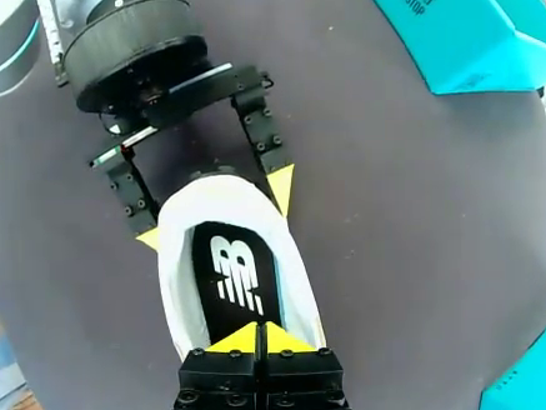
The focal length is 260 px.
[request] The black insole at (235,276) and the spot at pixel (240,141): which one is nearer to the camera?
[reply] the black insole at (235,276)
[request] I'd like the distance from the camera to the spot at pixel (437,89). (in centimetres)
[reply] approximately 23.2 centimeters
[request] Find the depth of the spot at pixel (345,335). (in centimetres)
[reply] approximately 21.7 centimeters
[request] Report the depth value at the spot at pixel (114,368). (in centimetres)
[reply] approximately 20.2 centimeters
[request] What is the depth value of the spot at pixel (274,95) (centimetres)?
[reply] approximately 23.3 centimeters
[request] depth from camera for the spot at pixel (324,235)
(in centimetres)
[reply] approximately 22.4 centimeters
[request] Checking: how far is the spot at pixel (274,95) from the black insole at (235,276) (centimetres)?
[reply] approximately 16.5 centimeters
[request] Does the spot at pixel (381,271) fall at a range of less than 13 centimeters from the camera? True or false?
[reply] false
